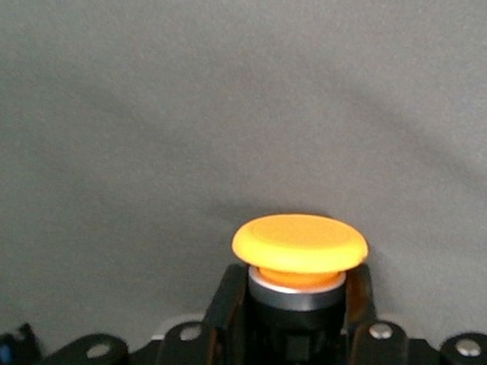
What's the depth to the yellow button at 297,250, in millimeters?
140 millimeters.
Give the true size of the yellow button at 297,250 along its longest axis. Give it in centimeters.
3.9 centimeters.
